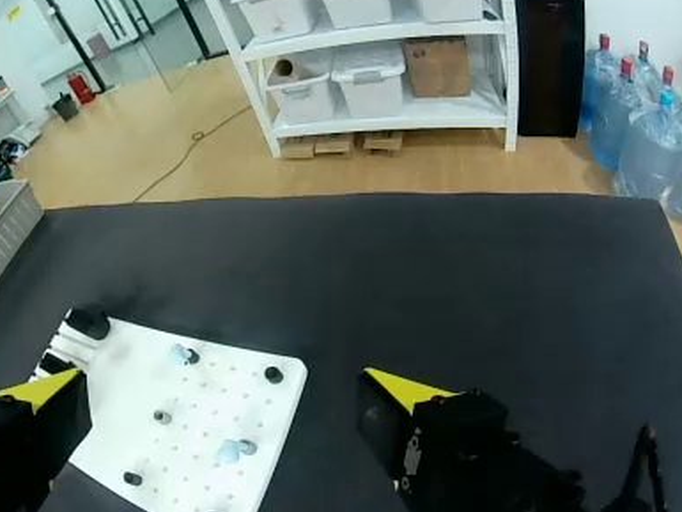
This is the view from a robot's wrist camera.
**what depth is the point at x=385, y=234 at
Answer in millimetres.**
Depth: 359 mm.

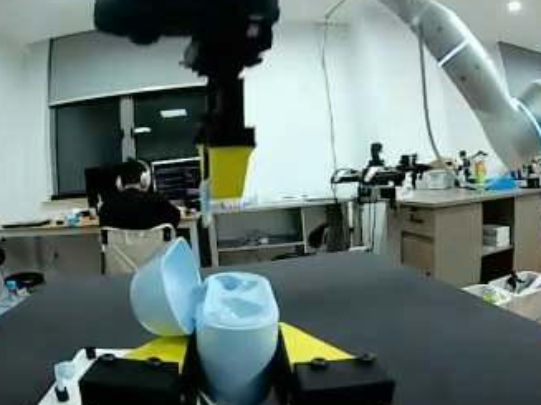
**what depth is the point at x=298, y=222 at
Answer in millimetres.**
Depth: 2676 mm.

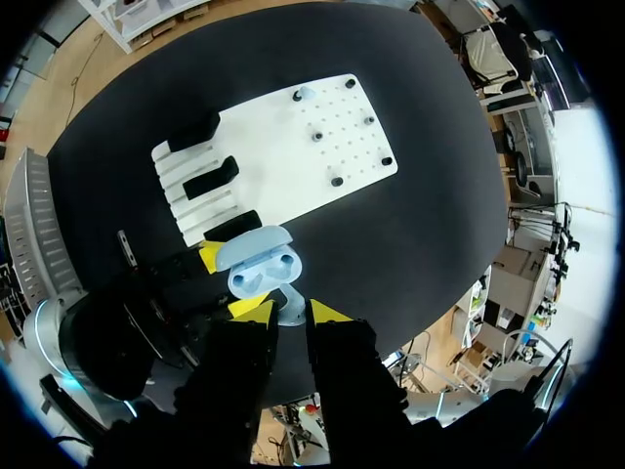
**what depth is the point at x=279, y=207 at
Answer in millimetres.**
Depth: 241 mm.

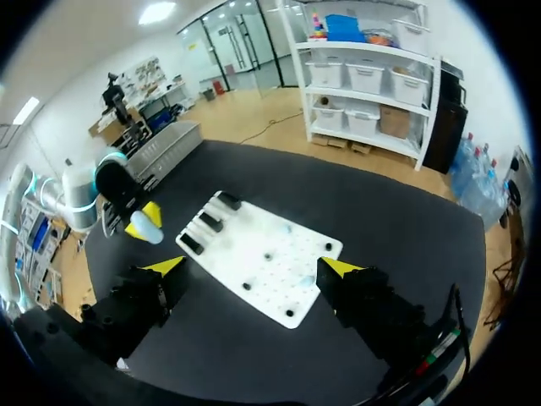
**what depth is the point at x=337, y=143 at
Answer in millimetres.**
Depth: 1539 mm.

